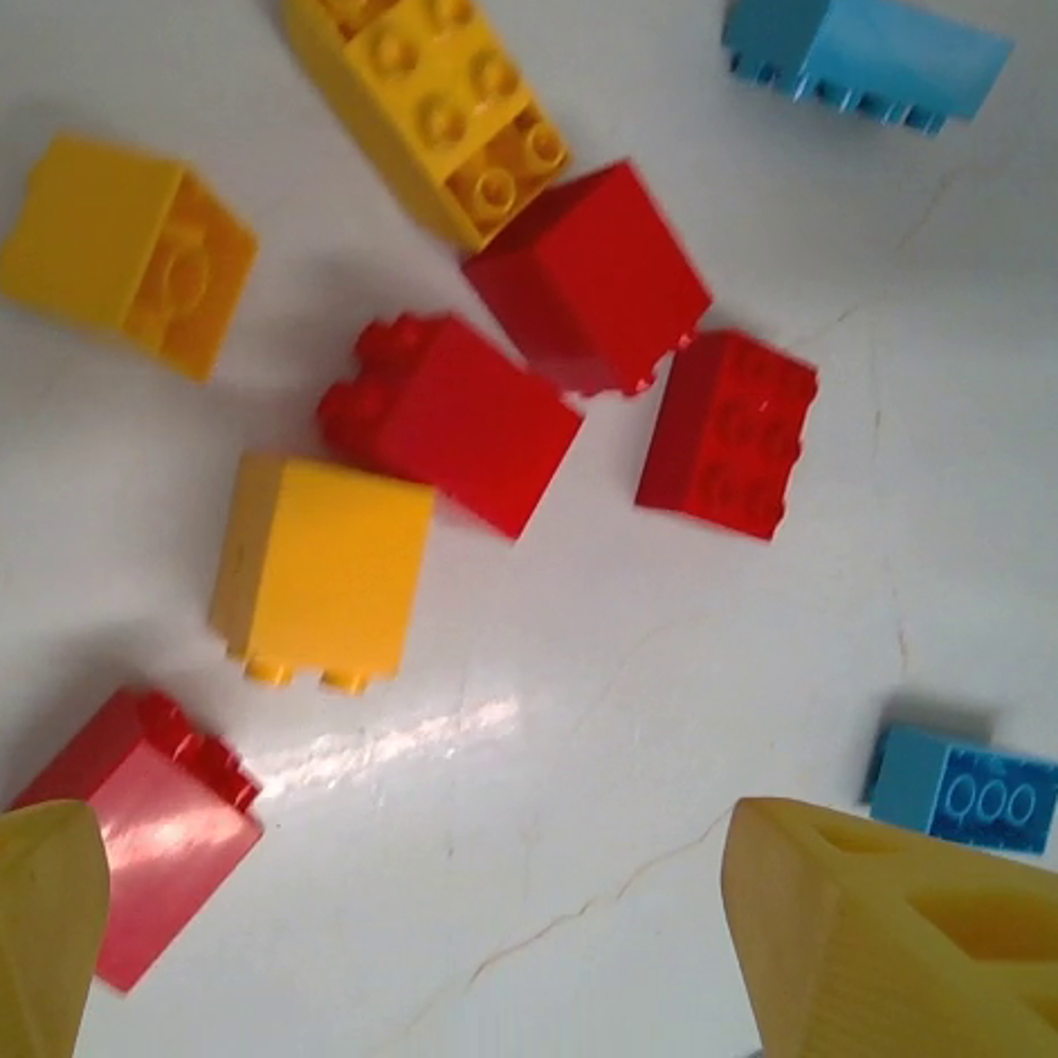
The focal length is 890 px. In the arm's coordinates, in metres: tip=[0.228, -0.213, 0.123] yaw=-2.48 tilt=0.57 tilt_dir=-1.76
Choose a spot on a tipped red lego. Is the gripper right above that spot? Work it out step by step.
Tipped red lego: at (140, 825)
Going straight down, the gripper lands at: (196, 646)
Offset right in the picture ≈ -0.017 m
Offset up in the picture ≈ -0.025 m
Picture right, in the arm's axes = (cos(yaw), sin(yaw)) = (cos(-2.48), sin(-2.48)) = (-0.789, -0.614)
Picture up, in the arm's axes = (-sin(yaw), cos(yaw)) = (0.614, -0.789)
Move = offset right × picture right + offset up × picture up = -0.017 × (-0.789, -0.614) + (-0.025) × (0.614, -0.789) = (-0.002, 0.030) m
Target = tip + move = (0.228, -0.213) + (-0.002, 0.030) = (0.226, -0.183) m
Length of the move = √((-0.002)² + 0.030²) = 0.030 m
Lined up (within 0.02 m)? 0.030 ≥ 0.02, so no
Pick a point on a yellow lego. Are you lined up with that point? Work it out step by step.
Yellow lego: at (324, 569)
Going straight down, the gripper lands at: (196, 646)
Offset right in the picture ≈ 0.018 m
Offset up in the picture ≈ 0.019 m
Picture right, in the arm's axes = (cos(yaw), sin(yaw)) = (cos(-2.48), sin(-2.48)) = (-0.789, -0.614)
Picture up, in the arm's axes = (-sin(yaw), cos(yaw)) = (0.614, -0.789)
Move = offset right × picture right + offset up × picture up = 0.018 × (-0.789, -0.614) + 0.019 × (0.614, -0.789) = (-0.003, -0.026) m
Target = tip + move = (0.228, -0.213) + (-0.003, -0.026) = (0.225, -0.239) m
Length of the move = √((-0.003)² + (-0.026)²) = 0.026 m
Lined up (within 0.02 m)? 0.026 ≥ 0.02, so no
